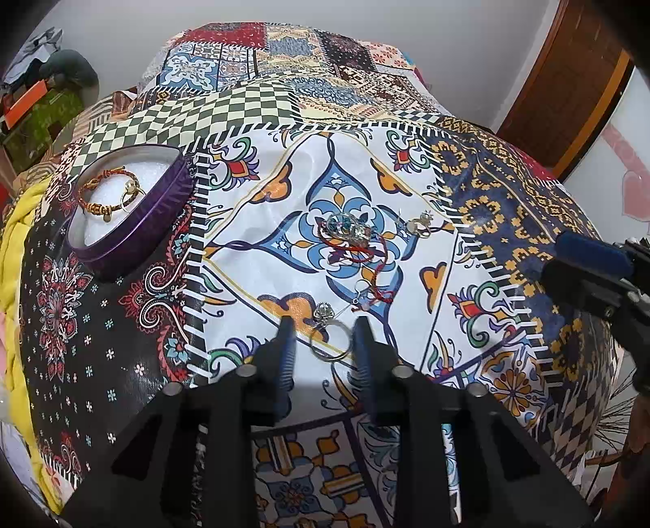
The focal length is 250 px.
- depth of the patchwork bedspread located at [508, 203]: 17.2 cm.
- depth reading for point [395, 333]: 12.7 cm.
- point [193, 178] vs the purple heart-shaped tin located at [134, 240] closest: The purple heart-shaped tin located at [134, 240].
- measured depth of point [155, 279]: 12.3 cm.
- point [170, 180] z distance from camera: 12.9 cm.
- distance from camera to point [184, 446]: 4.8 cm.
